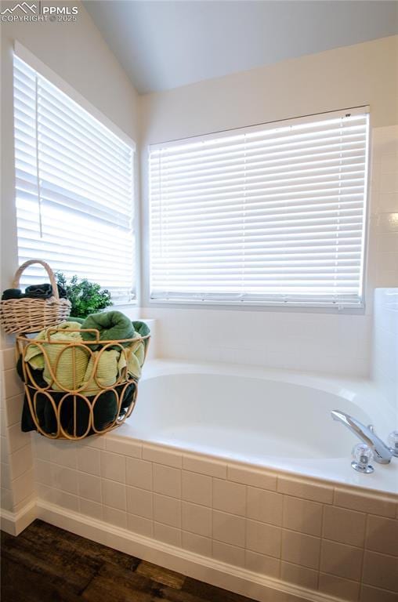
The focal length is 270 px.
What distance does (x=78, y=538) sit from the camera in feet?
3.59

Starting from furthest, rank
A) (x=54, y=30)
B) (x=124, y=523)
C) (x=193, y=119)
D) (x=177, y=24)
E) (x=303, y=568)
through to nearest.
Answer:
(x=193, y=119) → (x=177, y=24) → (x=54, y=30) → (x=124, y=523) → (x=303, y=568)

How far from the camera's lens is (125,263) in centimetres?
202

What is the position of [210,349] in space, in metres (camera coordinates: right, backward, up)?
(0.08, -1.96, -0.35)

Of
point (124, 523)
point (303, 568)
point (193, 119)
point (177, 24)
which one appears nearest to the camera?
point (303, 568)

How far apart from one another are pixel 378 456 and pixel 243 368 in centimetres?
102

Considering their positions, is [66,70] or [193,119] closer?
[66,70]

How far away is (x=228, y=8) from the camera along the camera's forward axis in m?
1.49

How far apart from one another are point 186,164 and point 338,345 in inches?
64.5

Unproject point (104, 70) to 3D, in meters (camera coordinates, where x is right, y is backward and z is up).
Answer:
(-0.59, -1.68, 1.45)

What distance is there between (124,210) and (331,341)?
5.55 ft

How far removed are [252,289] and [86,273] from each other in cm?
109

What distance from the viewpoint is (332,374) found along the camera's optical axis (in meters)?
1.69

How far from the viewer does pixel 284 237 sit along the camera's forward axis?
177 centimetres

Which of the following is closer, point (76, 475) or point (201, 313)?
point (76, 475)

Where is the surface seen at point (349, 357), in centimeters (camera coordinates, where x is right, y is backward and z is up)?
(93, -166, -35)

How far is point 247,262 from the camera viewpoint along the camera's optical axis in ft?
6.09

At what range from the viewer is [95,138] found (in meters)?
1.67

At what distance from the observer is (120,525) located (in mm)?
1031

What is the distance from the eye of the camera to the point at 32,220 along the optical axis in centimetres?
127

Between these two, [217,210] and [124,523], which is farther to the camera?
[217,210]

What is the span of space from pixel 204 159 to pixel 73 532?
7.26 ft

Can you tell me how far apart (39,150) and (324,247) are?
165 centimetres
